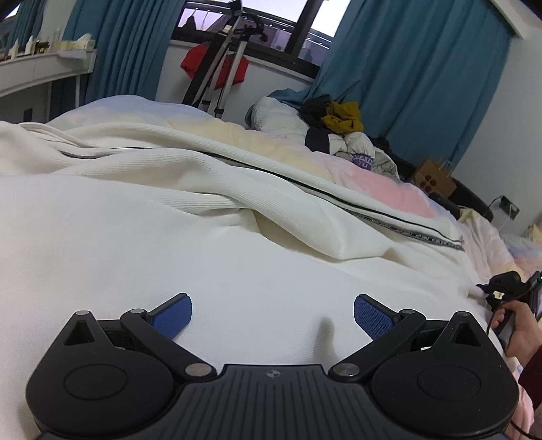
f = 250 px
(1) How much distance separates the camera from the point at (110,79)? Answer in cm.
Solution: 119.9 centimetres
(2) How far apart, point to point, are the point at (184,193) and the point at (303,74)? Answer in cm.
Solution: 163.9 centimetres
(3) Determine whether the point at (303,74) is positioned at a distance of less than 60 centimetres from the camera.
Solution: no
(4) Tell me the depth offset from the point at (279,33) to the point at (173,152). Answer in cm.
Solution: -115.6 centimetres
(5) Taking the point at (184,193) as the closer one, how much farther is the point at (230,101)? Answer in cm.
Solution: 127.5 centimetres
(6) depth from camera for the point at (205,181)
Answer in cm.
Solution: 22.3 centimetres
